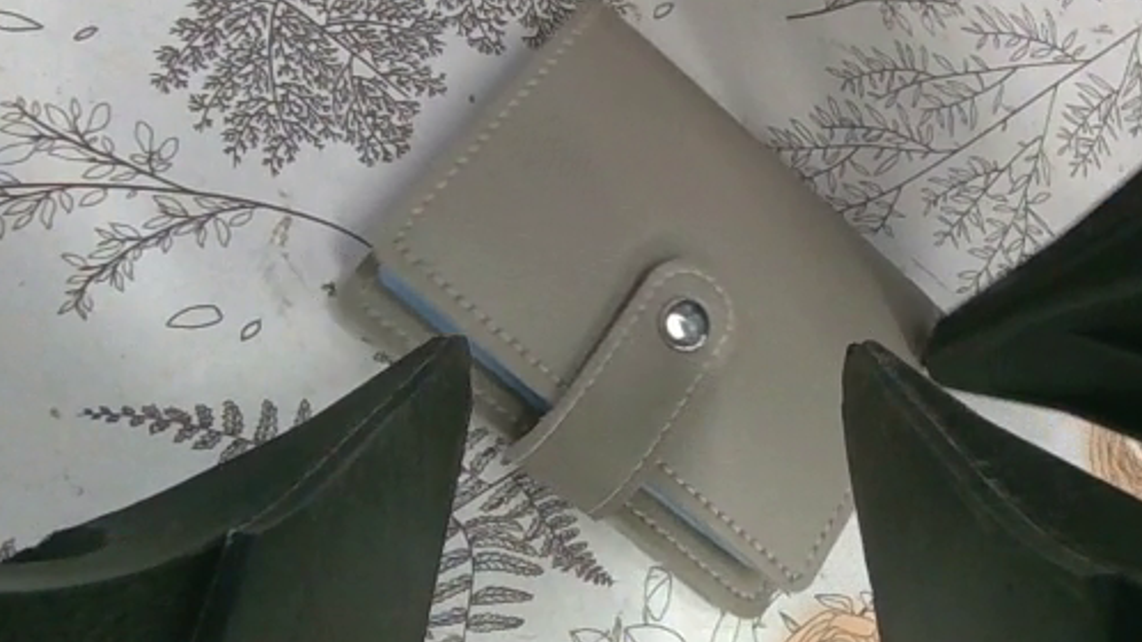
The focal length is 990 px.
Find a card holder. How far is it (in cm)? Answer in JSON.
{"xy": [656, 290], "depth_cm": 17.8}
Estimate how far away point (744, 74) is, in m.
0.224
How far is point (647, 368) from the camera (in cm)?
17.7
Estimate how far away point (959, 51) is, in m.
0.251
